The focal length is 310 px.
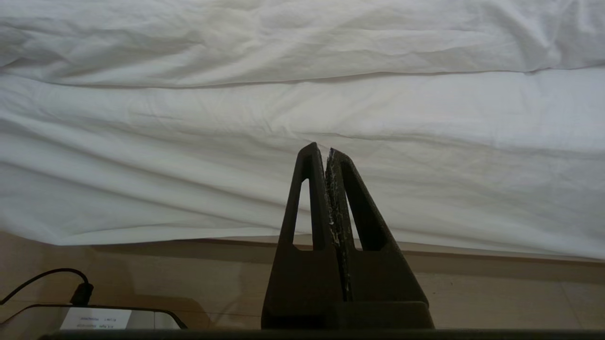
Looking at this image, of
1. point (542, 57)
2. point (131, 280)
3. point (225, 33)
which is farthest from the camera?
point (131, 280)

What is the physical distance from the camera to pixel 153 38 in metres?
0.311

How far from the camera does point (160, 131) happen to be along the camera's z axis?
0.357m

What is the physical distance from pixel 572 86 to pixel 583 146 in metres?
0.072

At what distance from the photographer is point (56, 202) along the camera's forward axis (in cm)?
46.8

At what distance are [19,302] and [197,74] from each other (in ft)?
2.591

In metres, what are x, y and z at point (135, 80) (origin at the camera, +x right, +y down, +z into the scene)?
(-0.190, -0.104, 0.345)

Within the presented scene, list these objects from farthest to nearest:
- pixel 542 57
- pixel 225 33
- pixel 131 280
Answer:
pixel 131 280
pixel 542 57
pixel 225 33

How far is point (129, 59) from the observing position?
1.106 ft

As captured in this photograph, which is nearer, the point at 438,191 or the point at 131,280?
the point at 438,191

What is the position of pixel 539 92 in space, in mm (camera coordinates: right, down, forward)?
(272, -93, 350)

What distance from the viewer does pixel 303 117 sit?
1.114ft

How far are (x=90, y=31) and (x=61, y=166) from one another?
8.26 inches

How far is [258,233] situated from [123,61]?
29.5 cm

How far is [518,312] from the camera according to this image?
0.731m

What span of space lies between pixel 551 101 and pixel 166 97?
0.440 metres

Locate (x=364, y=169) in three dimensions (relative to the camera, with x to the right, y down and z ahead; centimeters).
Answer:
(7.3, -0.4, 37.1)

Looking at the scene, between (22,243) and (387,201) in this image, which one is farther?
(22,243)

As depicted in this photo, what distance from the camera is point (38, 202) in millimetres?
469

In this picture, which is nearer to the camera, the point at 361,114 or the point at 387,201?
the point at 361,114

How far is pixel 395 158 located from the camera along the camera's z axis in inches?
14.14

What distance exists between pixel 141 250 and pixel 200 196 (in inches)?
19.93

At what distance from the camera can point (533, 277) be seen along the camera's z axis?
0.780 m
